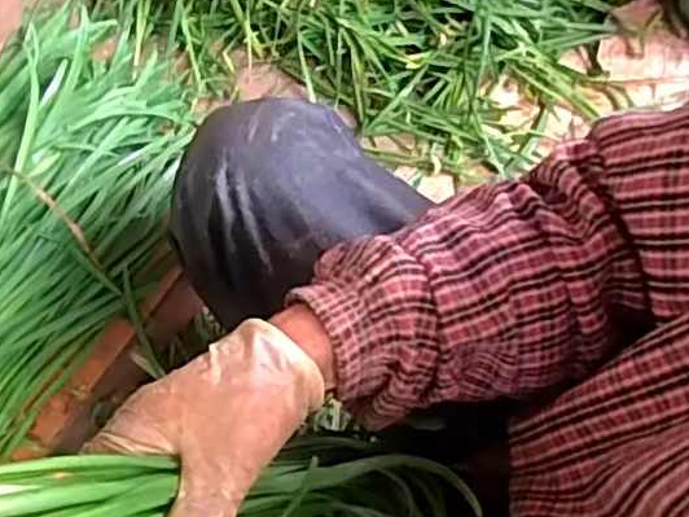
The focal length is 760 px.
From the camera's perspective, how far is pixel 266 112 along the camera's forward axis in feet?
1.621

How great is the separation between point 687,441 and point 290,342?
0.163m

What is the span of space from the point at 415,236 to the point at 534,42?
75.2 cm

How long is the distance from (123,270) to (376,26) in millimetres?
562

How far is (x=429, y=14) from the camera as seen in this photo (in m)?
1.036

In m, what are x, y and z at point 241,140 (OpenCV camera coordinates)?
(-0.065, -0.074, 0.476)

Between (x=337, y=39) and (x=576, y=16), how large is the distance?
32.7 centimetres

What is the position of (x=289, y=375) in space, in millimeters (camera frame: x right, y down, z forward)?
(-26, 53, 346)

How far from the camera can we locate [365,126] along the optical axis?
1.037m

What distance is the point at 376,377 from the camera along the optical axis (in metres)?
0.381

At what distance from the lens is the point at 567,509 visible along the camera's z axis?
387 mm

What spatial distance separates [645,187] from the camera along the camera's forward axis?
36.9 centimetres

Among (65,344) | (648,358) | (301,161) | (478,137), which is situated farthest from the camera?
(478,137)

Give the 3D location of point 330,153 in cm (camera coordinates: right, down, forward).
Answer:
(-1.0, -6.6, 48.8)

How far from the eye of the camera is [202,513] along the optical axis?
1.003ft

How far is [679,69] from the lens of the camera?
1.095 metres

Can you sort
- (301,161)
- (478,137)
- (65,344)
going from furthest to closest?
1. (478,137)
2. (65,344)
3. (301,161)

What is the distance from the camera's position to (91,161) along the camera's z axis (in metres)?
0.653

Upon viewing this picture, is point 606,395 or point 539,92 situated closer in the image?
point 606,395

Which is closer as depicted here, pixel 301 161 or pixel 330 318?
pixel 330 318

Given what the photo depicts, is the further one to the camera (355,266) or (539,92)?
(539,92)

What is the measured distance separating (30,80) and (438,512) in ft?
1.655

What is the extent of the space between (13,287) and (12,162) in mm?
106
